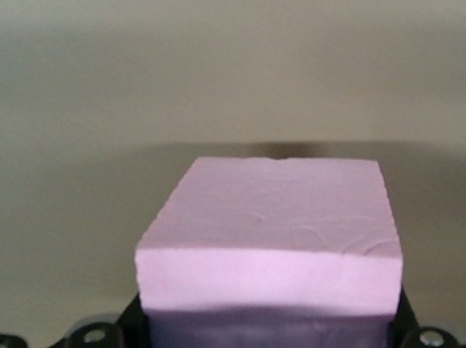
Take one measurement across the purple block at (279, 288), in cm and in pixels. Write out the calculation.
True size ≈ 6.0 cm
Opposite edges: (139, 288), (398, 288)
Size in pixels = 398 - 139 = 259 px
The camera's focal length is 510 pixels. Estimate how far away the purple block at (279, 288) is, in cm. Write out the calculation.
Distance from the camera = focal length · true size / size in pixels = 510 · 6.0 / 259 = 11.8 cm
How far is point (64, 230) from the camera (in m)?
0.217
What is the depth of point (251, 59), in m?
0.201
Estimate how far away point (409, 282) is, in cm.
22.3
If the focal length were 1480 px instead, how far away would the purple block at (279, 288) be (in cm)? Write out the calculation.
Distance from the camera = focal length · true size / size in pixels = 1480 · 6.0 / 259 = 34.3 cm
